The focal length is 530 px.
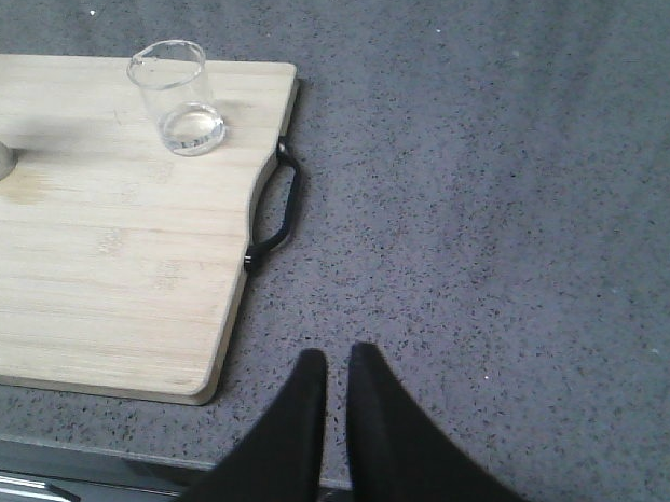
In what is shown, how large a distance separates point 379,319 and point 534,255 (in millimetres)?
106

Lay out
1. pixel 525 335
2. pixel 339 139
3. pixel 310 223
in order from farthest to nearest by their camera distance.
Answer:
1. pixel 339 139
2. pixel 310 223
3. pixel 525 335

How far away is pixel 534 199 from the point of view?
13.84 inches

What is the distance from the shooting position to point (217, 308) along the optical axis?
0.970 feet

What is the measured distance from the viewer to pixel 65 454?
0.274m

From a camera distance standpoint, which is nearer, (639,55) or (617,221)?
(617,221)

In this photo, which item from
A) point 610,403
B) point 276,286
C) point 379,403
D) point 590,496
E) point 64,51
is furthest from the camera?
point 64,51

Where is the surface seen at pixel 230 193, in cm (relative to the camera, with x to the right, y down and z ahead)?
(-6.9, -3.8, 34.7)

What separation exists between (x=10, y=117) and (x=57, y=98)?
0.037 meters

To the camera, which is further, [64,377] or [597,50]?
[597,50]

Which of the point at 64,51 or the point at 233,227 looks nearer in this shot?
the point at 233,227

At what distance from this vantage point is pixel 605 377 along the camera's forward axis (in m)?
0.279

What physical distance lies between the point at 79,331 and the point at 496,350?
22.8cm

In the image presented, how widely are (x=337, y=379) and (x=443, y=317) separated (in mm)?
72

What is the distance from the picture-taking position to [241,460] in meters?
0.074

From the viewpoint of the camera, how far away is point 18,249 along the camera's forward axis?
33.0 centimetres

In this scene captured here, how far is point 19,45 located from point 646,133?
21.35 inches

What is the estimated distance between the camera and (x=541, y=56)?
0.441 meters

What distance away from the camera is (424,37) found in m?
0.468

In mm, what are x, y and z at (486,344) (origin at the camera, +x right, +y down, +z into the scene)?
(84, 52, 293)

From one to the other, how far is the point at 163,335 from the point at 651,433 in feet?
0.829

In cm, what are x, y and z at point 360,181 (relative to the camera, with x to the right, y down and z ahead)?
(1.8, -4.9, 37.1)

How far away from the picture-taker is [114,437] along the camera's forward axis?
0.901 feet
